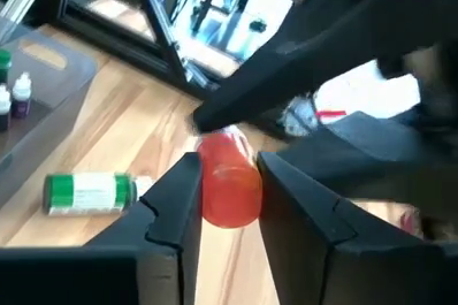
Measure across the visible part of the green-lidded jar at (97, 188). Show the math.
True size ≈ 3.7 cm
Edge pixels: (97, 172), (98, 214)
Size in the image = √((98 - 97)² + (214 - 172)²) = 42 px
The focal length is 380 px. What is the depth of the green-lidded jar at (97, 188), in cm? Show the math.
Depth = focal length · true size / size in the image = 380 · 3.7 / 42 = 33.5 cm
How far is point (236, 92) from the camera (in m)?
0.110
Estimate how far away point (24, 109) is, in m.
0.398
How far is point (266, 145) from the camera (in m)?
0.537
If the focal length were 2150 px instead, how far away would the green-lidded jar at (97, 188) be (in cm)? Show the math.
Depth = focal length · true size / size in the image = 2150 · 3.7 / 42 = 189.4 cm
